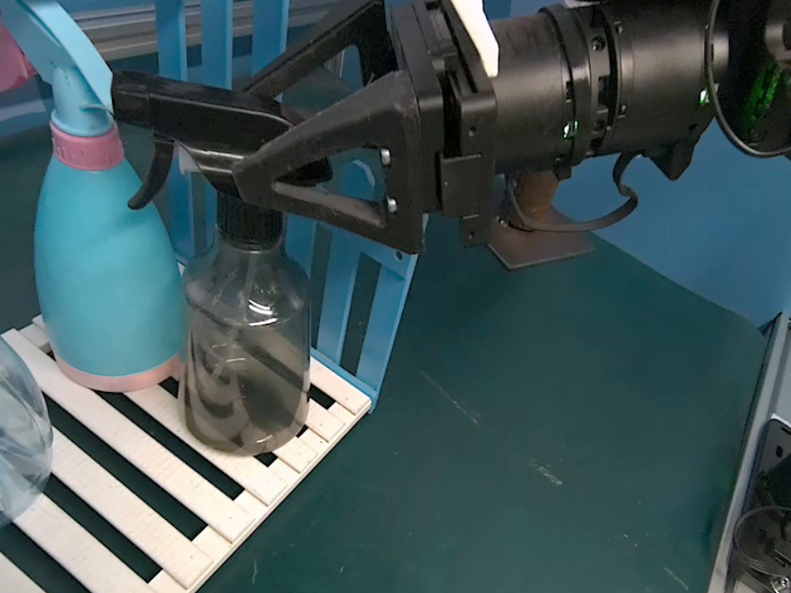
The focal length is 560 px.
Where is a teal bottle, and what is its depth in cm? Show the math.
Location: (103, 293)
Opposite edges: (65, 11), (126, 391)
Span in pixels = √((126 - 65)² + (391 - 11)²) = 385 px
True span ≈ 19.5 cm
Depth = focal length × true span / span in pixels = 560 × 19.5 / 385 = 28.4 cm
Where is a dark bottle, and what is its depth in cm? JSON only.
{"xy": [244, 360], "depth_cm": 30.2}
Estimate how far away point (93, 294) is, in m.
0.303
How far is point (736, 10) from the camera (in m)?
0.208
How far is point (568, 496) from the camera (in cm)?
41.7
